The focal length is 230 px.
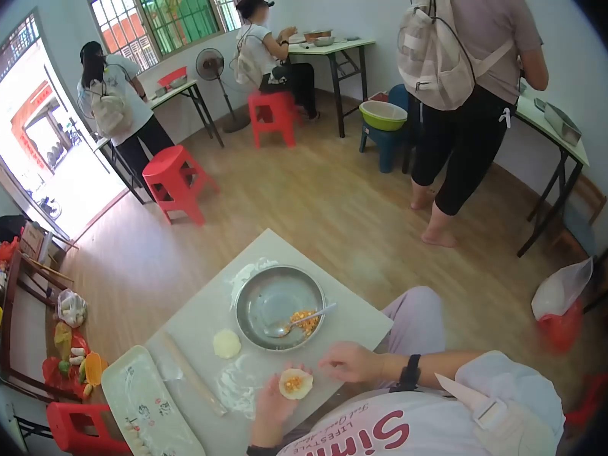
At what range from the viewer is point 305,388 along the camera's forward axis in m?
0.392

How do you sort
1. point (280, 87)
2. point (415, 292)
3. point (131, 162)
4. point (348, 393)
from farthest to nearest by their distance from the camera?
1. point (280, 87)
2. point (131, 162)
3. point (348, 393)
4. point (415, 292)

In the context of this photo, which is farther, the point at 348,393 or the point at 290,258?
the point at 348,393

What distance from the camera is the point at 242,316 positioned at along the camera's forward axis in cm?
50.4

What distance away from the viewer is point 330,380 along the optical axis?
0.423 meters

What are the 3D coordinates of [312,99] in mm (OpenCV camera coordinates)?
(82, -1064, 1730)

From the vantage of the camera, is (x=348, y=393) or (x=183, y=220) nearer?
(x=348, y=393)

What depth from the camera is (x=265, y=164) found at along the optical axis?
164.9 centimetres

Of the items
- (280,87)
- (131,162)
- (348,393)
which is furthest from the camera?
(280,87)

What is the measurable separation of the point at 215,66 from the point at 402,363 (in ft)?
7.254

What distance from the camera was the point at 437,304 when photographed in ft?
1.636

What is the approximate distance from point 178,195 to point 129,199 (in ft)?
3.222

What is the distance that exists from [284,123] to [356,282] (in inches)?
47.47

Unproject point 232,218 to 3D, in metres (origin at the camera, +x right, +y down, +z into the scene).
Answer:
(-0.438, -0.056, 1.374)

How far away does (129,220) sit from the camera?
1.539 metres

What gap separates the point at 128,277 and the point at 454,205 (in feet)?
6.118

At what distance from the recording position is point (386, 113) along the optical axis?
4.324 ft

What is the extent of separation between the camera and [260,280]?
53.9 centimetres

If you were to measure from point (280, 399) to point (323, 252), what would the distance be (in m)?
0.833

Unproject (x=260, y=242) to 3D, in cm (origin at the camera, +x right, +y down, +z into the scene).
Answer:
(-12.5, 4.3, 65.6)

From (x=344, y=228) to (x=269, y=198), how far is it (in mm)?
507

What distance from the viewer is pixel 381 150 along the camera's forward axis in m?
1.340

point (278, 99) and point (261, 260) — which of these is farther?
point (278, 99)
